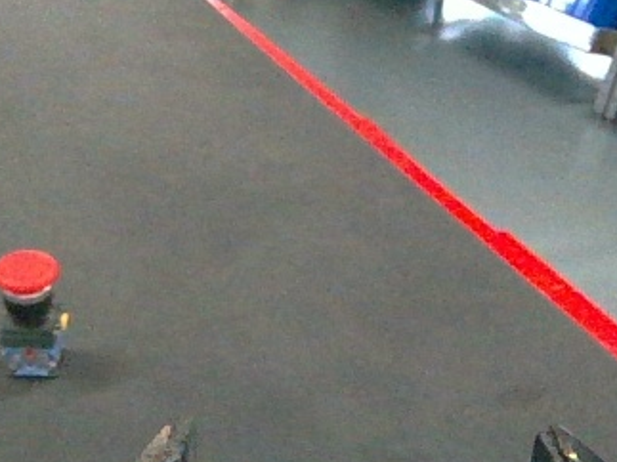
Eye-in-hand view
[request] In this image, is the red push-button at pixel [25, 308] over 43 in away from the camera?
[reply] No
[request] Depth reading at the spot at pixel [94, 46] in inches?
[reply] 41.5 in
[request] Please tell me the depth of the spot at pixel [134, 399] as seen from the camera. [inches]
[reply] 19.0 in
[request] Could you check if the spot at pixel [98, 157] is closer to the camera than 10 in?
[reply] No
[request] Estimate the real-world distance between the spot at pixel [94, 46] and the red push-button at pixel [25, 308]. [inches]
[reply] 26.5 in
[request] Report the depth value at the spot at pixel [96, 115]. [inches]
[reply] 34.2 in
